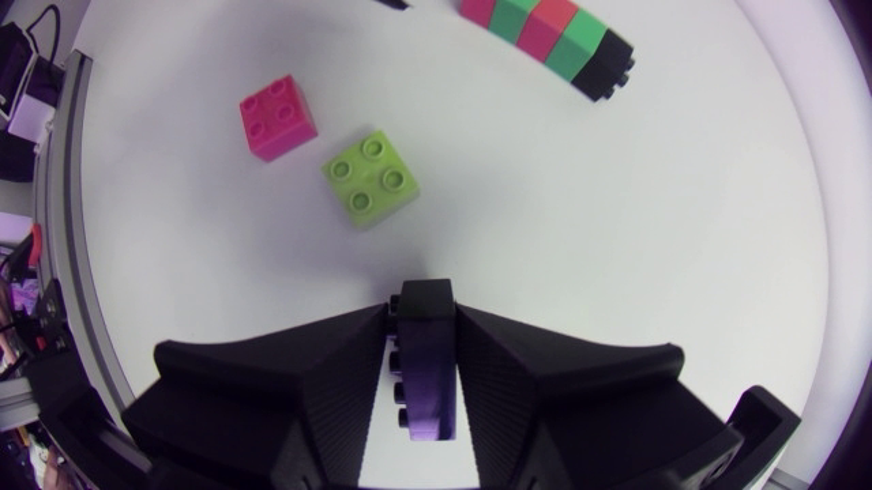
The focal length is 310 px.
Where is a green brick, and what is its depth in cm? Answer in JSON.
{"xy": [371, 178], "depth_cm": 12.7}
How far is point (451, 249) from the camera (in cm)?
14.4
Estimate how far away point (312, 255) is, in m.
0.143
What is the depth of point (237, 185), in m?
0.145
